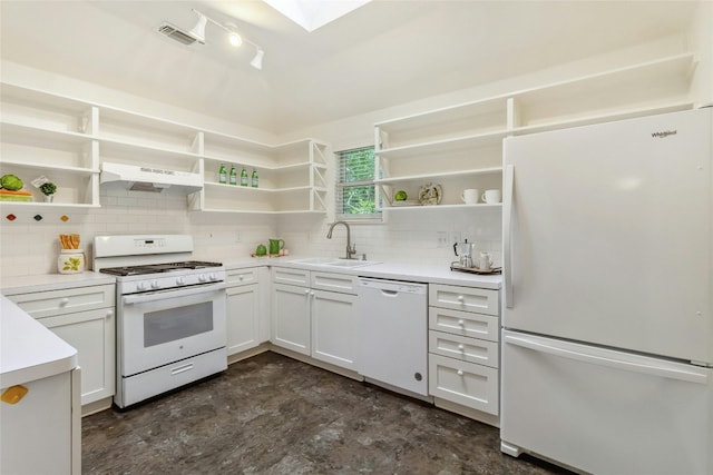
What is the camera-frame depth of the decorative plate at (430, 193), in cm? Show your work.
Opposite edges: (418, 194), (442, 194)
True size across the view: about 21.9 cm
Size in pixels = 442 - 418 = 24 px
Focal length: about 350 px
Depth = focal length * true size / size in pixels = 350 * 21.9 / 24 = 319.4 cm
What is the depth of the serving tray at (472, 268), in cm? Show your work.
Opposite edges: (449, 266), (501, 272)
True size across the view: about 39.9 cm
Size in pixels = sqrt((501 - 449)^2 + (272 - 266)^2) = 52 px
Depth = focal length * true size / size in pixels = 350 * 39.9 / 52 = 268.6 cm
